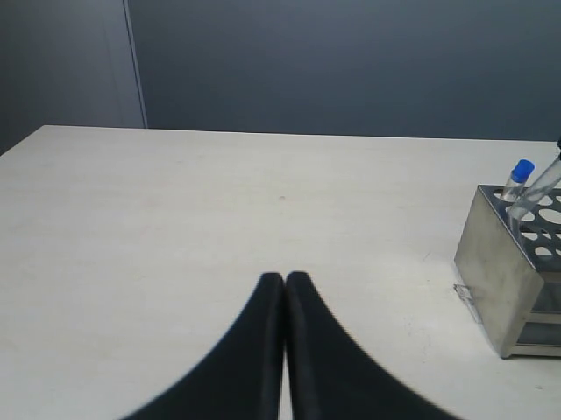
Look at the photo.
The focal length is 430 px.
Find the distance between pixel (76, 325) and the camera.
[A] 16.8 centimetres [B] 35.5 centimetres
B

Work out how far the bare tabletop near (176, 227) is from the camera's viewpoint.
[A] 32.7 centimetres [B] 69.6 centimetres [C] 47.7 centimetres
C

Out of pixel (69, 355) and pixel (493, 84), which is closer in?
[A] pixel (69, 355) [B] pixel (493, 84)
A

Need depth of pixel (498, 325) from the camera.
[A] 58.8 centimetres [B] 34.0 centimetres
B

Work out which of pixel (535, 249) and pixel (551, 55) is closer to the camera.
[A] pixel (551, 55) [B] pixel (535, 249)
B

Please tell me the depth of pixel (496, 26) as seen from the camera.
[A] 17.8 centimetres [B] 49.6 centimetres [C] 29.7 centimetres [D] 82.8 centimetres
D

